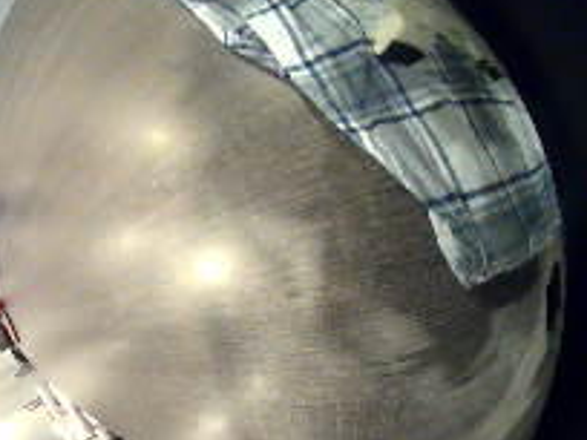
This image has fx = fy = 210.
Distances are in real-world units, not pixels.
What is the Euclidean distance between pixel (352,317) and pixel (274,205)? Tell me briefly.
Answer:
Approximately 2 inches.
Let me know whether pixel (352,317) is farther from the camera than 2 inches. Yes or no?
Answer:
yes
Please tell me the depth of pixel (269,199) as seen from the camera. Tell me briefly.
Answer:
Roughly 4 inches.
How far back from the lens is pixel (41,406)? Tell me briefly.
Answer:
34 inches, roughly.
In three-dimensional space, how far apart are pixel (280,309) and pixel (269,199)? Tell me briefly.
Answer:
Estimated: 2 inches.
